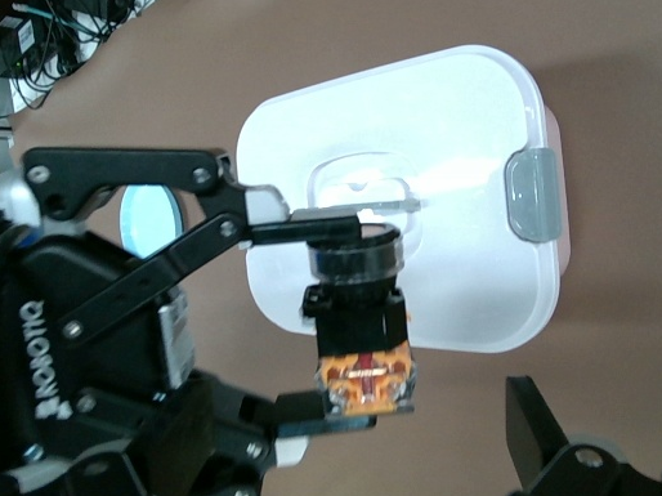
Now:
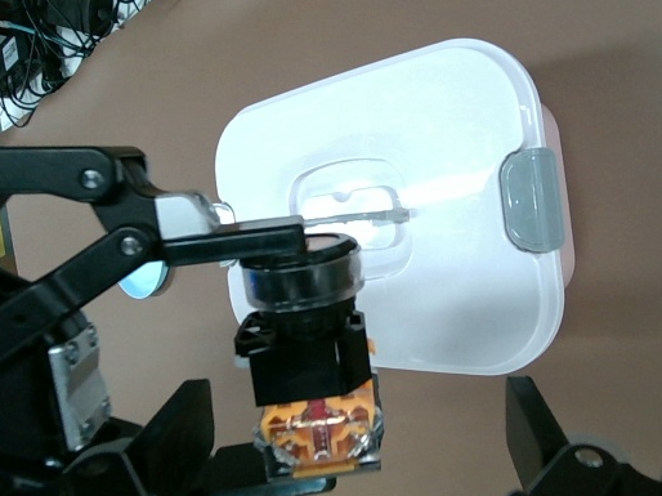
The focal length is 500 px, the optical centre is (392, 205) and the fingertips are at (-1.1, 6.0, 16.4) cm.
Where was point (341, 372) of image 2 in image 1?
[386, 333]
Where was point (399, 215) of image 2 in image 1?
[411, 205]
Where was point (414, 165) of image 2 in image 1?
[426, 159]
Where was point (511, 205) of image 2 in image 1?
[515, 199]
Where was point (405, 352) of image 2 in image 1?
[414, 329]
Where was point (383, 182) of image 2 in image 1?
[396, 174]
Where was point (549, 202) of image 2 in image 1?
[549, 197]
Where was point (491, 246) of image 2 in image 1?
[494, 235]
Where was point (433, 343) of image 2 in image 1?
[439, 322]
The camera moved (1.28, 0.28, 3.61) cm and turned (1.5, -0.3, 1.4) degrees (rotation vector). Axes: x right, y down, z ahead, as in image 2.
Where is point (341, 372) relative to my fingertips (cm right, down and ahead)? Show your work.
In image 1: (386, 333)
Lens distortion: small
Without the rotation = (386, 333) rotated by (-1.5, 0.3, -1.4) degrees = (392, 347)
Shift in x = 392 − 341 = 51 px
Pixels from centre = 392 − 392 = 0 px
Depth = (focal length × move right − pixels from centre × move ahead) ÷ shift = (500 × 1.28 − 0 × 3.61) ÷ 51 = (640 − 0) ÷ 51 = 640 ÷ 51 = 12.5 cm
Right of the camera = (x − centre x) × depth ÷ focal length = (341 − 392) × 12.5 ÷ 500 = -1.3 cm
Down from the camera = (y − centre y) × depth ÷ focal length = (372 − 205) × 12.5 ÷ 500 = 4.2 cm
Offset = (right, down, depth) − fingertips = (-1.3, 4.2, 12.5) − (-1.1, 6.0, 16.4) = (-0.2, -1.8, -3.9) cm
Is that point where the fingertips would close? no
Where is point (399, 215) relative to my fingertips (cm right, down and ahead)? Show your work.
In image 1: (411, 205)
Lens distortion: small
Without the rotation = (411, 205) rotated by (-1.5, 0.3, -1.4) degrees = (414, 218)
Shift in x = 414 − 399 = 15 px
Pixels from centre = 414 − 392 = 22 px
Depth = (focal length × move right − pixels from centre × move ahead) ÷ shift = (500 × 1.28 − 22 × 3.61) ÷ 15 = (640 − 79.42) ÷ 15 = 560.58 ÷ 15 = 37.4 cm
Right of the camera = (x − centre x) × depth ÷ focal length = (399 − 392) × 37.4 ÷ 500 = 0.5 cm
Down from the camera = (y − centre y) × depth ÷ focal length = (215 − 205) × 37.4 ÷ 500 = 0.7 cm
Offset = (right, down, depth) − fingertips = (0.5, 0.7, 37.4) − (-1.1, 6.0, 16.4) = (1.6, -5.3, 21.0) cm
Is that point where the fingertips would close? no
